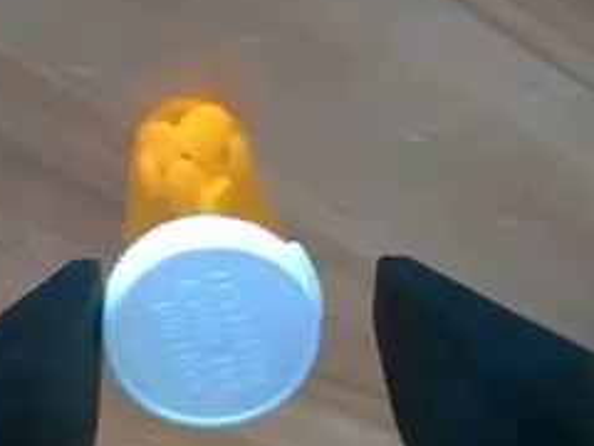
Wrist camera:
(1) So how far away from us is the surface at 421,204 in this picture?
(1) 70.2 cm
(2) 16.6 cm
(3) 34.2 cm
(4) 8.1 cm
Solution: (2) 16.6 cm
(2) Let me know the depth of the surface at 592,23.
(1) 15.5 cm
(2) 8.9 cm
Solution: (1) 15.5 cm
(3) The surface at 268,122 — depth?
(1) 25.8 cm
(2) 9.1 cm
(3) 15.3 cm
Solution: (3) 15.3 cm
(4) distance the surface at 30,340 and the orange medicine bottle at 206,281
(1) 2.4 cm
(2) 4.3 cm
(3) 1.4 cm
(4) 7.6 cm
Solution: (1) 2.4 cm
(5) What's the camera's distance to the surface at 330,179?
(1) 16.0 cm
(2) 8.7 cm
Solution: (1) 16.0 cm
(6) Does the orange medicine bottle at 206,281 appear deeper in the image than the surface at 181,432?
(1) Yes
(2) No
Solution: (2) No
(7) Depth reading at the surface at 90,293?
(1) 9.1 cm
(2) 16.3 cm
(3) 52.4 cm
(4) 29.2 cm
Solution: (1) 9.1 cm
